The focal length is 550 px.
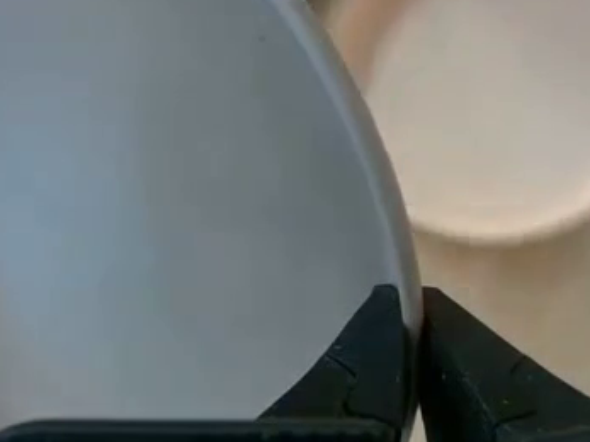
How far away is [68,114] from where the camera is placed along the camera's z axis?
14.0 cm

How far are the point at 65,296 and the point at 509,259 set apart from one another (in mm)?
220

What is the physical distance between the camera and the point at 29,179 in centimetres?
15.4

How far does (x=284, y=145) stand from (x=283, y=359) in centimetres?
5.1

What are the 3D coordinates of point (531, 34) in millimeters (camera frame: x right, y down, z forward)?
(131, -103, 289)

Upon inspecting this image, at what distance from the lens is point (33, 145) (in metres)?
0.150

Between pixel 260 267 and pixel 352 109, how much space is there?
0.053m

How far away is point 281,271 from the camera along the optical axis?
0.121 meters

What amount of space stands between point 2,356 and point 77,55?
3.90 inches

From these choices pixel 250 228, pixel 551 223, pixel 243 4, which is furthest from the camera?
pixel 551 223

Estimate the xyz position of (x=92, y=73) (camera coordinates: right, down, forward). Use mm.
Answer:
(-45, -33, 131)

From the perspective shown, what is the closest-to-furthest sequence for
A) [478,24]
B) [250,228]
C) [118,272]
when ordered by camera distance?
[250,228] → [118,272] → [478,24]

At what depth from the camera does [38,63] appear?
0.137 metres

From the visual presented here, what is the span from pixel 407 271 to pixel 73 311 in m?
0.111

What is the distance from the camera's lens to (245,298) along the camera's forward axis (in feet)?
0.431

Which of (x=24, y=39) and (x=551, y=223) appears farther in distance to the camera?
(x=551, y=223)

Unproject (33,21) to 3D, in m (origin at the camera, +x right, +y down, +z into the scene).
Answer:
(-0.059, -0.045, 0.132)

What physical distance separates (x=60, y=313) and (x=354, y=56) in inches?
8.80

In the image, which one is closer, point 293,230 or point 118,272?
point 293,230

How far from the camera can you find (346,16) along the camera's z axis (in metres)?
0.317

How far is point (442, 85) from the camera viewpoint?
30.8 centimetres

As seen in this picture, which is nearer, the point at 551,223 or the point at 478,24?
the point at 551,223

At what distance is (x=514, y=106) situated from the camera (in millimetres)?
291
